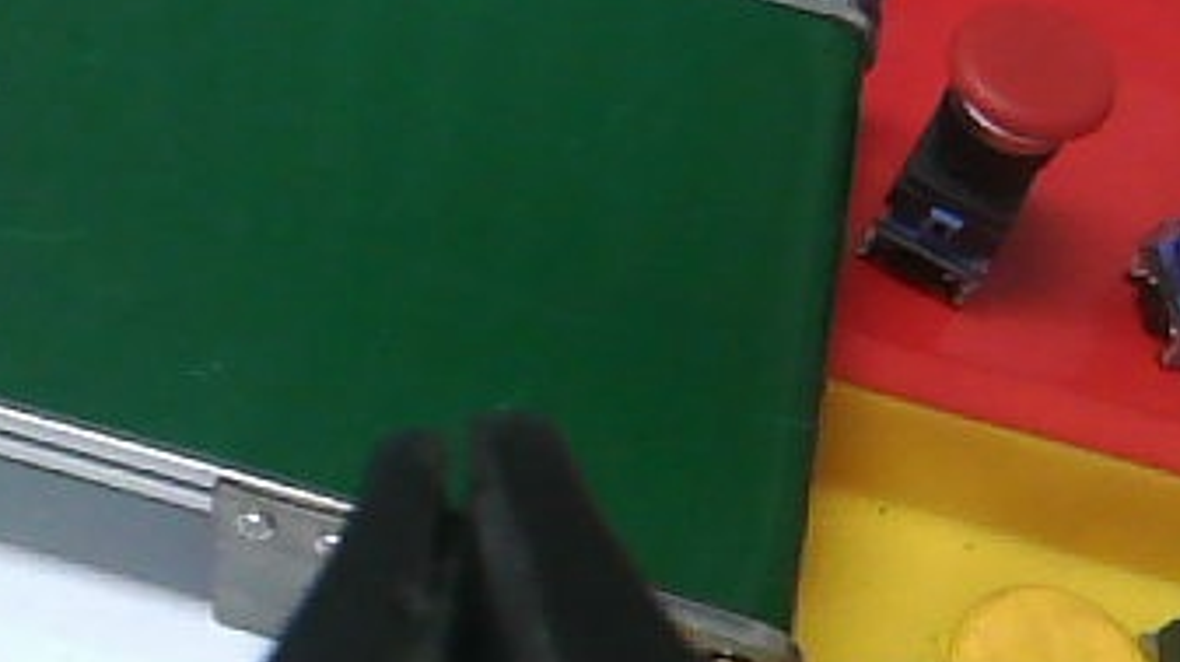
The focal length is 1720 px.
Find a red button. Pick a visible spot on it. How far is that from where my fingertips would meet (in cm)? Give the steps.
Where the fingertips would meet: at (491, 566), depth ≈ 11.7 cm
Red button: at (1031, 64), depth ≈ 38.9 cm
Ahead = object depth − fingertip depth = 38.9 − 11.7 = 27.2 cm
Right of the fingertips ≈ 12.8 cm
Down from the fingertips ≈ -3.8 cm
Distance = √(ahead² + right² + down²) = √(27.2² + 12.8² + (-3.8)²) = 30.3 cm
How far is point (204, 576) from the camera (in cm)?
37.2
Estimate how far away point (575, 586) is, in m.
0.088
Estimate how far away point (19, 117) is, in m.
0.362
